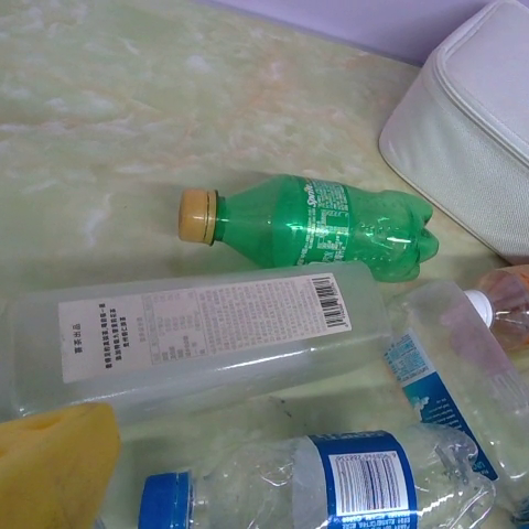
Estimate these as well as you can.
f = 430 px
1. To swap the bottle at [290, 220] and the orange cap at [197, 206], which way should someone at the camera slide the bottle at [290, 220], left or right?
left
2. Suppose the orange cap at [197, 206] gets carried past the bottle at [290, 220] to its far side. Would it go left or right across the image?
right
